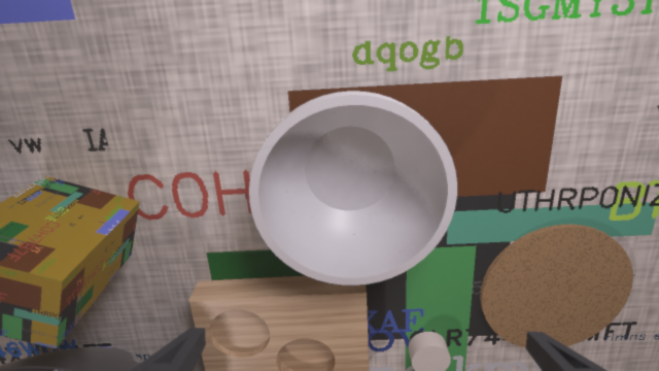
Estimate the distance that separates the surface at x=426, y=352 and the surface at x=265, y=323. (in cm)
approximately 11.1 centimetres
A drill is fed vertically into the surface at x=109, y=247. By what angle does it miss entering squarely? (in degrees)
approximately 90 degrees
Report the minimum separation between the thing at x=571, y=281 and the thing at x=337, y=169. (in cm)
approximately 6.9 centimetres
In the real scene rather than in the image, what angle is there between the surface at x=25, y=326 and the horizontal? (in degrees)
approximately 0 degrees
